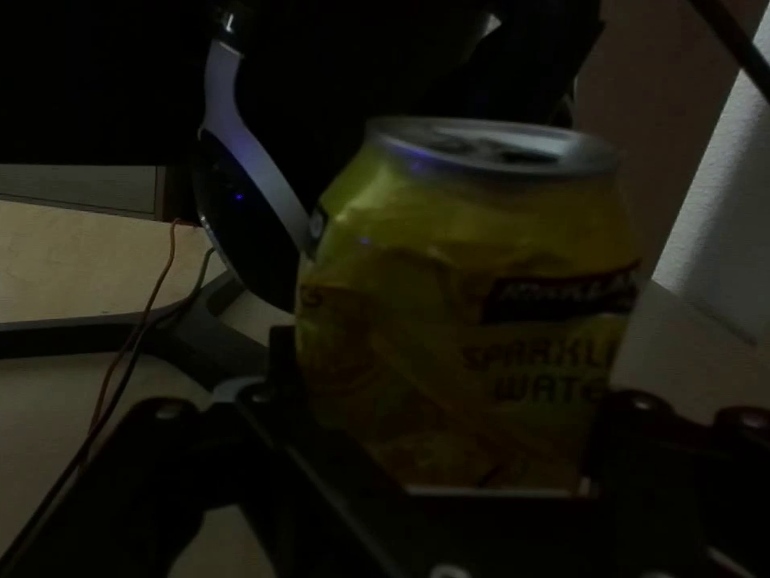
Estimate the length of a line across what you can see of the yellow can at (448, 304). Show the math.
Physical span ≈ 7.0 cm
Edges: (298, 294), (629, 318)
Span in pixels = sqrt((629 - 298)^2 + (318 - 294)^2) = 332 px
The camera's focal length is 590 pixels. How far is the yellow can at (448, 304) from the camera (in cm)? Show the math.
Distance from the camera = focal length * physical span / span in pixels = 590 * 7.0 / 332 = 12.4 cm
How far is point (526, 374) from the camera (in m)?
0.13
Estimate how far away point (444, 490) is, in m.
0.14
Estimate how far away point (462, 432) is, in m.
0.13
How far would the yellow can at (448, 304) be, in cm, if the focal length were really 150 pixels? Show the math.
Distance from the camera = focal length * physical span / span in pixels = 150 * 7.0 / 332 = 3.2 cm
